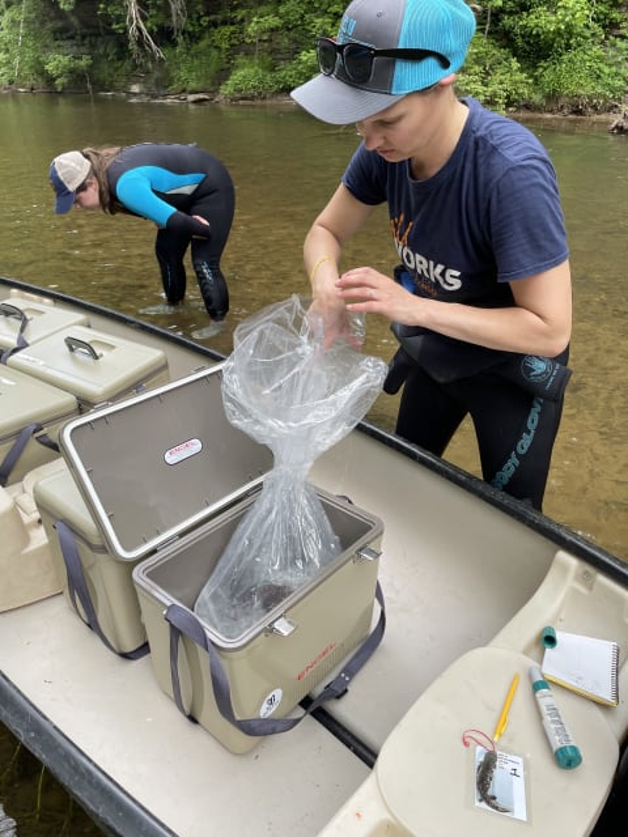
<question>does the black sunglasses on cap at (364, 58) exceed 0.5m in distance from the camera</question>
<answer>yes</answer>
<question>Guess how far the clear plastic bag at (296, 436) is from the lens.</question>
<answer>~1.47m</answer>
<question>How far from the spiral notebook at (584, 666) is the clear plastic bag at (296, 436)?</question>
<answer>~0.60m</answer>
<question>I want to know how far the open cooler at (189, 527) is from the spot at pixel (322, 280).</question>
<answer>~0.50m</answer>
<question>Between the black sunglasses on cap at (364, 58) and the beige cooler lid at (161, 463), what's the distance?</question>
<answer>~0.77m</answer>
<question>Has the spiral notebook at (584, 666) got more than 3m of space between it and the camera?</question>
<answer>no</answer>
